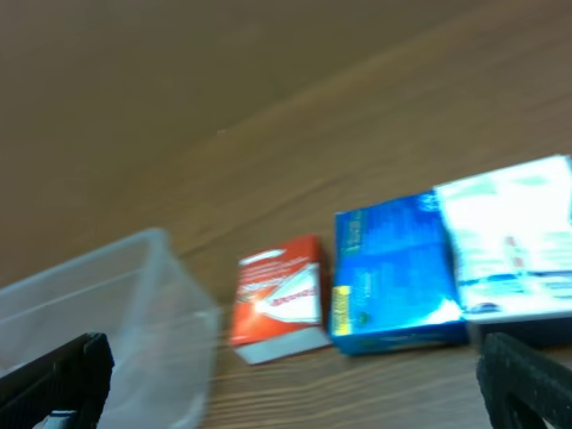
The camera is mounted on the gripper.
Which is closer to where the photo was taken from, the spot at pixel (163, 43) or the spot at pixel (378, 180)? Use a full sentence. Between the spot at pixel (163, 43) and the spot at pixel (378, 180), the one that comes first in depth is the spot at pixel (378, 180).
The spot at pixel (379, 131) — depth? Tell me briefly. The depth of the spot at pixel (379, 131) is 16.6in.
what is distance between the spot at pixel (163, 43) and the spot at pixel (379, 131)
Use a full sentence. From the spot at pixel (163, 43) to the spot at pixel (379, 131) it is 13.9in.
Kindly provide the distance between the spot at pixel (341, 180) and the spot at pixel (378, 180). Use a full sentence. The vector from the spot at pixel (341, 180) to the spot at pixel (378, 180) has a length of 1.6in.
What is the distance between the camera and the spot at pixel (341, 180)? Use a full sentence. Measured from the camera, the spot at pixel (341, 180) is 15.6in away.
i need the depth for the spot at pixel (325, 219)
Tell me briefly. The camera depth at the spot at pixel (325, 219) is 14.4in.
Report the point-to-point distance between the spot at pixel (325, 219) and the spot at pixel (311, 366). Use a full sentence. The direct distance between the spot at pixel (325, 219) and the spot at pixel (311, 366) works out to 5.5in.
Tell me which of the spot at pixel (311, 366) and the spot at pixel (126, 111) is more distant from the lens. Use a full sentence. Comparing the spot at pixel (311, 366) with the spot at pixel (126, 111), the object at greater depth is the spot at pixel (126, 111).
